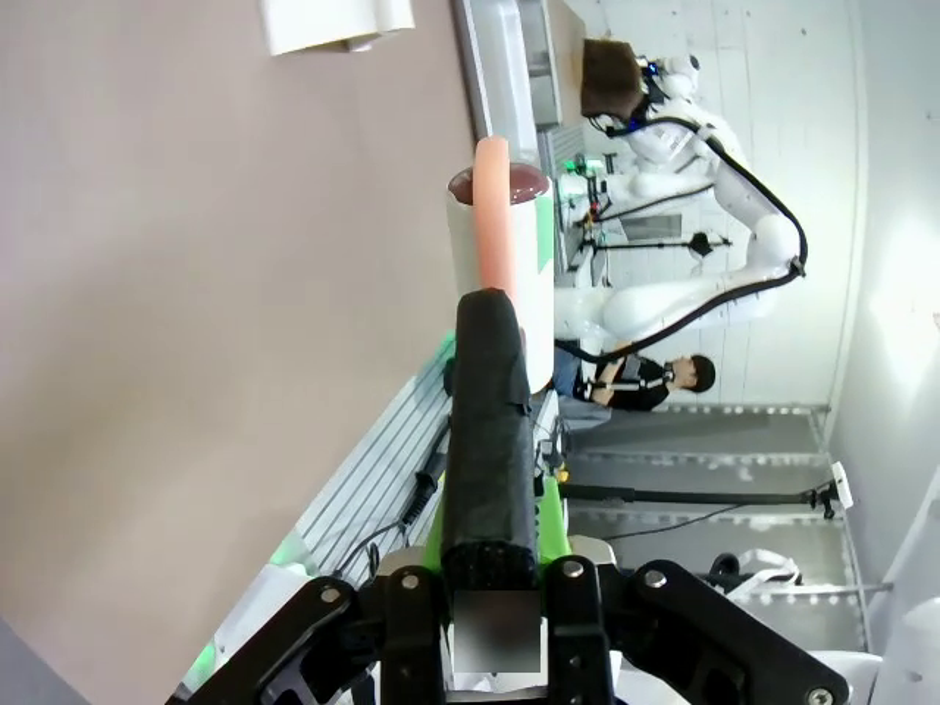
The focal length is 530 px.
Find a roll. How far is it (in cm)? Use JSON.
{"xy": [503, 251], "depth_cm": 18.1}
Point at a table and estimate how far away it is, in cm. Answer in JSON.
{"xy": [191, 367], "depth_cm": 30.1}
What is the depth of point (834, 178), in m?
2.997
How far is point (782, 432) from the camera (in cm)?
397.1
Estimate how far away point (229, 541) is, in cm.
33.3
